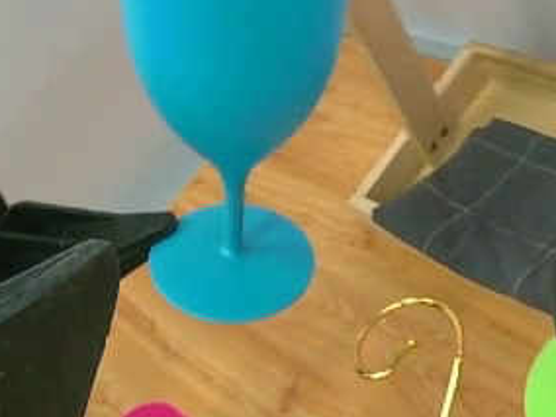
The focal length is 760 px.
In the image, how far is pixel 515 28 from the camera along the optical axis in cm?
80.5

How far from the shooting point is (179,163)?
3.495 feet

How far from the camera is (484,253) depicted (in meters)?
0.658

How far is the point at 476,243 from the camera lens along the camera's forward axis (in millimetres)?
668

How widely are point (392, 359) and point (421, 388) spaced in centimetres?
4.4

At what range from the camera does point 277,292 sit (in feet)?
1.113

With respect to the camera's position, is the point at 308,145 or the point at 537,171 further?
the point at 308,145

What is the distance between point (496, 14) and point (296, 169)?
0.297 metres

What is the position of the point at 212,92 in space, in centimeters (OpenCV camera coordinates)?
(-2.1, -3.7, 24.9)

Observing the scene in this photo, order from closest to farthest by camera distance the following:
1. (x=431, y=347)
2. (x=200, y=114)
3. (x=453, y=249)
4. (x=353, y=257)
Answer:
(x=200, y=114) < (x=453, y=249) < (x=431, y=347) < (x=353, y=257)

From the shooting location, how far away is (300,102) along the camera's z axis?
26.1 centimetres

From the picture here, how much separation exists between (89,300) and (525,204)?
61.0 cm

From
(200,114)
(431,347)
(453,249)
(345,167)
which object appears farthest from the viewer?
(345,167)

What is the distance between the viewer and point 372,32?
67.4 cm

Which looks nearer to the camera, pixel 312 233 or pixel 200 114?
pixel 200 114

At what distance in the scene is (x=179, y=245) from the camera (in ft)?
1.166

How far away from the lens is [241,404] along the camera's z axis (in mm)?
784

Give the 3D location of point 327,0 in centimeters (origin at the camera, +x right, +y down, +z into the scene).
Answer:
(1.6, -6.5, 23.4)

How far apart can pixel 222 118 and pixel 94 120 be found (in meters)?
0.733

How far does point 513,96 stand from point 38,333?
0.764m

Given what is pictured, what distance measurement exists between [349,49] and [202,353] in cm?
43.5

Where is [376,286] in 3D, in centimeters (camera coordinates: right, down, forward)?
(10.2, 8.0, 78.0)

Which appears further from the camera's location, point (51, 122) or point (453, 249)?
point (51, 122)
